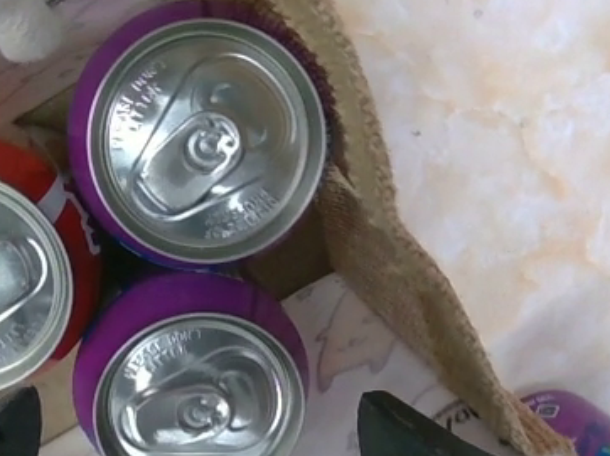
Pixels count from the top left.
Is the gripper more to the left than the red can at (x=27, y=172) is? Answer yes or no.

no

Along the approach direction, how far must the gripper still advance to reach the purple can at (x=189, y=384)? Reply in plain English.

That'd be 0.9 centimeters.

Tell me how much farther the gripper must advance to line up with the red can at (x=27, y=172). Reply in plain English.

About 4.0 centimeters, forward only.

